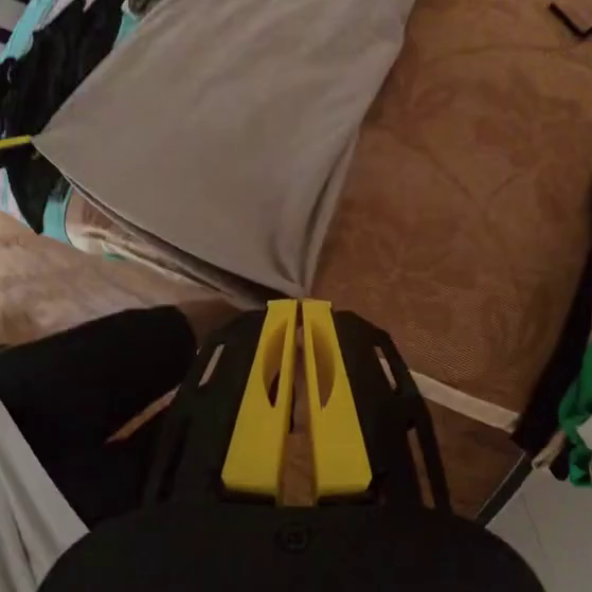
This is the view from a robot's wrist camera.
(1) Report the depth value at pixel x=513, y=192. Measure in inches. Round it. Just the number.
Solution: 12
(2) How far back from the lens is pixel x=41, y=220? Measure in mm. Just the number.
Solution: 513
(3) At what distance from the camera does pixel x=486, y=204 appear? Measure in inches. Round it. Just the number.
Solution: 13
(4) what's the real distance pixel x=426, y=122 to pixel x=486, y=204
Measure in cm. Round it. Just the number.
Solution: 14
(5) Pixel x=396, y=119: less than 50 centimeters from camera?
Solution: Yes
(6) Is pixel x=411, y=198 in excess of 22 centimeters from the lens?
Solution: Yes
